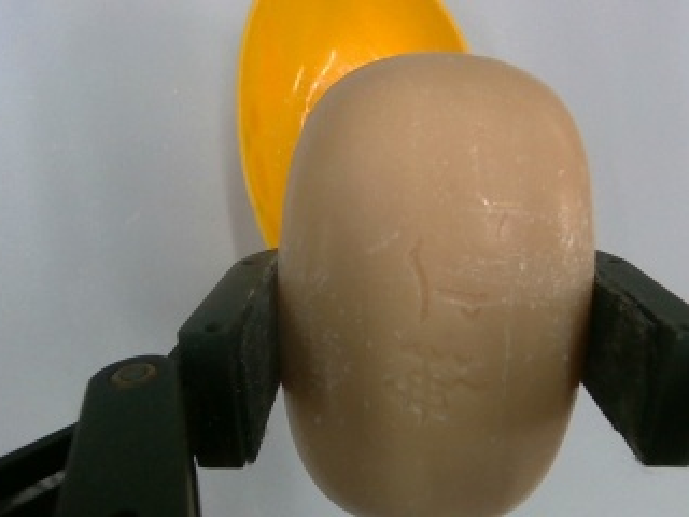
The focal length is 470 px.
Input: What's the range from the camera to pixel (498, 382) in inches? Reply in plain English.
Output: Judging by eye, pixel (498, 382) is 3 inches from the camera.
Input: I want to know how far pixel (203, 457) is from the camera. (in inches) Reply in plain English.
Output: Seen from the camera, pixel (203, 457) lies at a depth of 3 inches.
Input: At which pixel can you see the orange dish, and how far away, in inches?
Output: (300, 98), 6 inches
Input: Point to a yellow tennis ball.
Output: I can't spot any yellow tennis ball.
